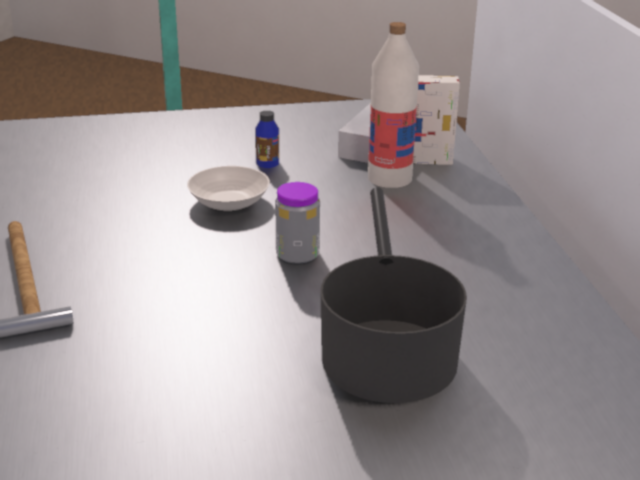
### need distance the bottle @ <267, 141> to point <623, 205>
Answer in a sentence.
The distance separating the bottle @ <267, 141> and point <623, 205> is roughly 70 cm.

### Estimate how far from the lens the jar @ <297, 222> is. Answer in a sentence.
The camera is separated from the jar @ <297, 222> by 153 cm.

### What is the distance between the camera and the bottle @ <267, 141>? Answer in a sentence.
The camera sees the bottle @ <267, 141> at a depth of 188 cm.

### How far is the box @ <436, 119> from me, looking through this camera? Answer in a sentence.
The box @ <436, 119> lies at roughly 188 cm from the camera.

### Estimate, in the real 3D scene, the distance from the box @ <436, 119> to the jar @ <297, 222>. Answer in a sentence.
The estimated distance from the jar @ <297, 222> to the box @ <436, 119> is 49 cm.

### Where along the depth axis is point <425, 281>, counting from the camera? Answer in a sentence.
From the lens, point <425, 281> is about 137 cm away.

